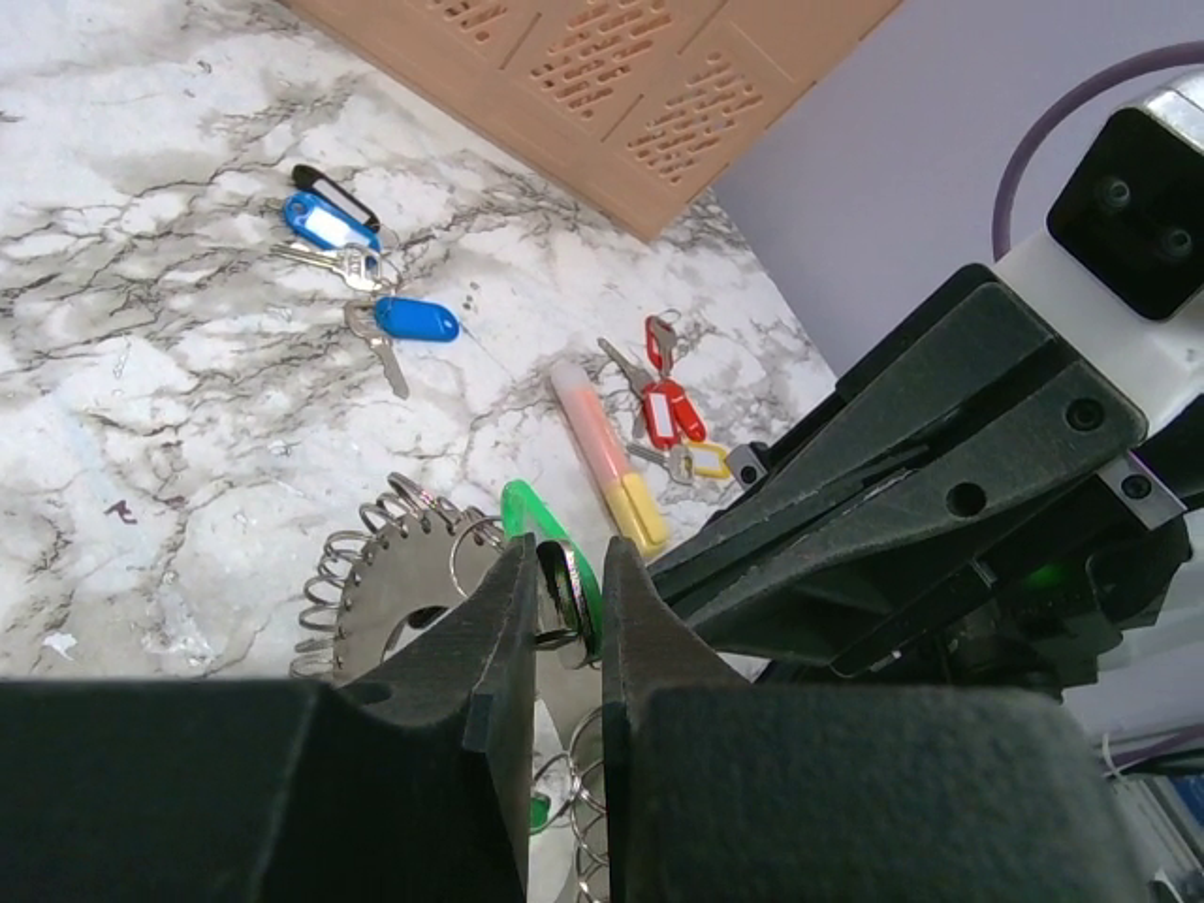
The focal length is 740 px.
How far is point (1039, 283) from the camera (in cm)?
18.8
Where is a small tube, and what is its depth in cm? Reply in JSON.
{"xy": [625, 490], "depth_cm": 39.6}
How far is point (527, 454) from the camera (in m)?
0.383
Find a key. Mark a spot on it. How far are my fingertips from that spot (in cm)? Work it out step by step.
Where the fingertips would meet: pixel (574, 554), depth ≈ 14.9 cm
Key: pixel (358, 315), depth ≈ 35.1 cm
Ahead = object depth - fingertip depth = 35.1 - 14.9 = 20.2 cm
Right of the fingertips ≈ -11.2 cm
Down from the fingertips ≈ -8.8 cm
Distance = √(ahead² + right² + down²) = √(20.2² + (-11.2)² + (-8.8)²) = 24.7 cm
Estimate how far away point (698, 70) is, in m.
0.459
